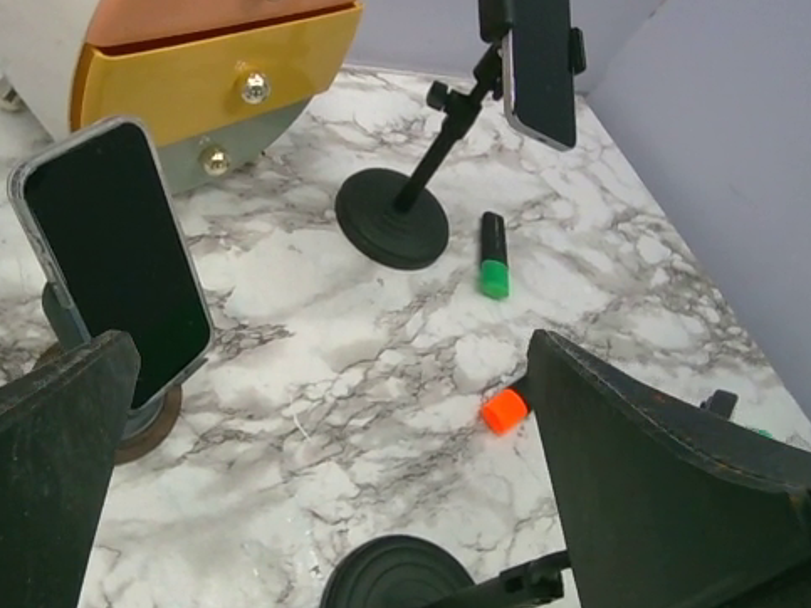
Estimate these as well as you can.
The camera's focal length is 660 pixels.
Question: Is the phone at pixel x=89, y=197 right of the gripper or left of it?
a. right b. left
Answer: b

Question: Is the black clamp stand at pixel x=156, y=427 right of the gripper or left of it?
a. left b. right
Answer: a

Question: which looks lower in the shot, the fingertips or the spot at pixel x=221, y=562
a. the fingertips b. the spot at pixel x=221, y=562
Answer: b

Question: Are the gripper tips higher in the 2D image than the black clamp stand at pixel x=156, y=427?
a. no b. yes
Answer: b

